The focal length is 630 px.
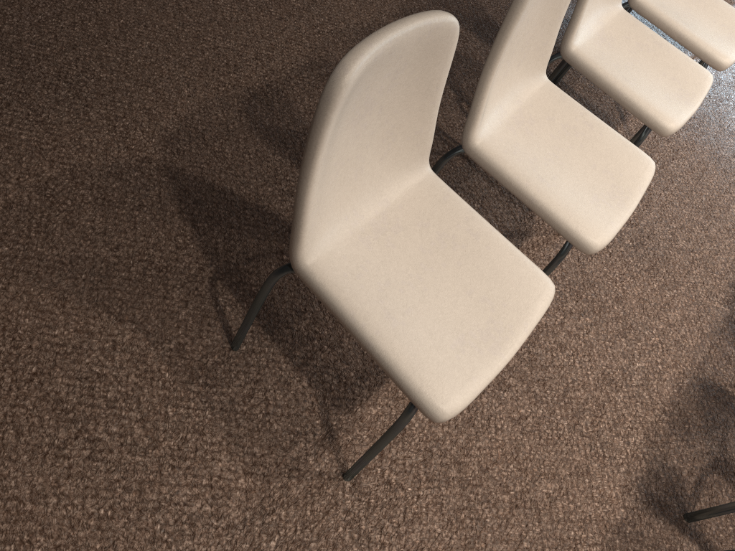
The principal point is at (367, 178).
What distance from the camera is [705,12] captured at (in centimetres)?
245

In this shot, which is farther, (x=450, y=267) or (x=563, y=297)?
(x=563, y=297)

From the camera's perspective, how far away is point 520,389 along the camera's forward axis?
69.0 inches

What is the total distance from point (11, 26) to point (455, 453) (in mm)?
1812

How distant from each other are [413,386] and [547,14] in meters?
1.03

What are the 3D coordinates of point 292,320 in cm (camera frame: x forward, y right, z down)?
(167, -20, 38)

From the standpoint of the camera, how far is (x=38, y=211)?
164 cm

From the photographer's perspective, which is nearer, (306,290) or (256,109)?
(306,290)

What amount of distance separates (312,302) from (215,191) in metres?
0.44

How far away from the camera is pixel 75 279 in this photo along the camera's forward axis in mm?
1560

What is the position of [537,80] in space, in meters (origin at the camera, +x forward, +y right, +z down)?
(1.81, 0.49, -0.28)

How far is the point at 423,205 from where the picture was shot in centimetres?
143

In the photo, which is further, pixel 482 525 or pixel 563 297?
pixel 563 297

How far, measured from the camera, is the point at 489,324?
1.30 meters

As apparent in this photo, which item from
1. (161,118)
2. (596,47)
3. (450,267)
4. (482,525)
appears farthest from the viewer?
(596,47)

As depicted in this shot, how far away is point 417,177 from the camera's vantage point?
145 centimetres

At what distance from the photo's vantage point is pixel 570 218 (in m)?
1.53

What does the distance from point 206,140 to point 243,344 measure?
658mm

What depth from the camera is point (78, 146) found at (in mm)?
1785

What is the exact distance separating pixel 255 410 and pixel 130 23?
1352mm

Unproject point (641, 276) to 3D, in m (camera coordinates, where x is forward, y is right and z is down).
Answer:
(2.15, 0.93, 0.34)

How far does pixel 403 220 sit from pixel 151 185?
796 millimetres

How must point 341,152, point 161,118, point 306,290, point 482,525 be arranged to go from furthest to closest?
point 161,118
point 306,290
point 482,525
point 341,152
